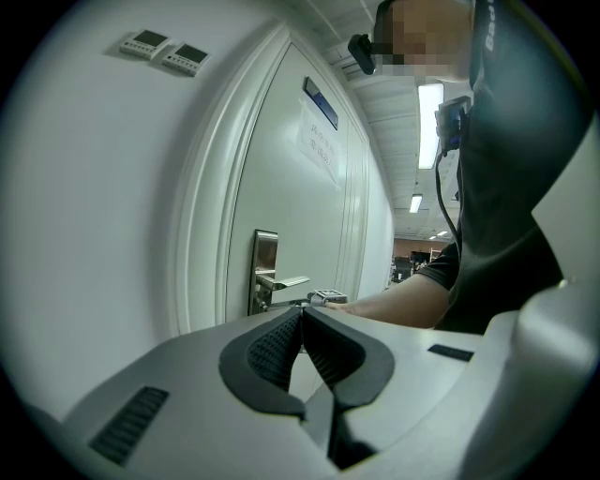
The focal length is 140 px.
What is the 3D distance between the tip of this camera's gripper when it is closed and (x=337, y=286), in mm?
704

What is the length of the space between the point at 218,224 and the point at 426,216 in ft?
15.123

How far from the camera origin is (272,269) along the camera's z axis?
37.1cm

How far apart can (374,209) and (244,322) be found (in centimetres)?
164.3

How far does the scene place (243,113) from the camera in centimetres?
25.3

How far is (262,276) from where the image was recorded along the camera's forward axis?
0.346 m

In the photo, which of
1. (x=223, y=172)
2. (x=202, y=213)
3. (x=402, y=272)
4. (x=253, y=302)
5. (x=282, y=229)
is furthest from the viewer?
(x=402, y=272)

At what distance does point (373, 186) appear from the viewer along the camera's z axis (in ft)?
4.456

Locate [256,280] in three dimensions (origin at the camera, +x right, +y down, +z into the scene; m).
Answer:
(-0.109, 0.103, 0.334)

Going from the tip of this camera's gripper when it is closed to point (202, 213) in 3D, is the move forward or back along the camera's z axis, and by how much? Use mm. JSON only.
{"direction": "forward", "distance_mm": 112}

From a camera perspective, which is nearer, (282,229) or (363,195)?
(282,229)

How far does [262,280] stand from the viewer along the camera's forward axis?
1.107ft

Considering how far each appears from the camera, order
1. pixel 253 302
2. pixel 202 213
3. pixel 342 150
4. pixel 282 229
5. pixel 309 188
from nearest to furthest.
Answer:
pixel 202 213
pixel 253 302
pixel 282 229
pixel 309 188
pixel 342 150

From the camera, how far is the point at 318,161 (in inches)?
20.46

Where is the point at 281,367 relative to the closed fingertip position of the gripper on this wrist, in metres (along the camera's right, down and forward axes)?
(-0.021, 0.034, -0.034)

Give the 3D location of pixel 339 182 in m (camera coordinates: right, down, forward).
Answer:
(0.201, -0.291, 0.680)

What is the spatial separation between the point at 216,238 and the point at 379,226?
1.891 metres

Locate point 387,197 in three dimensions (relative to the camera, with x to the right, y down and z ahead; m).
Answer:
(1.655, -0.797, 2.384)

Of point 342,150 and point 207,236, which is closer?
point 207,236

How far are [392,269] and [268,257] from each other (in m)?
4.348

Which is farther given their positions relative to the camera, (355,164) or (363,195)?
(363,195)

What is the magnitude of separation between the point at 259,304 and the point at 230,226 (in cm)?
21.3

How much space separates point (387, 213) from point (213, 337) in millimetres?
2914

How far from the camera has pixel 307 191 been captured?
0.481 metres

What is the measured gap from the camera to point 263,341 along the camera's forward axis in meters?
0.067

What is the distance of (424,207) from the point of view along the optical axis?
3058 mm

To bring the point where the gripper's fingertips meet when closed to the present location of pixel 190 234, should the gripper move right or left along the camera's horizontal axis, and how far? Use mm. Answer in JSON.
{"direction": "left", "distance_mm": 192}
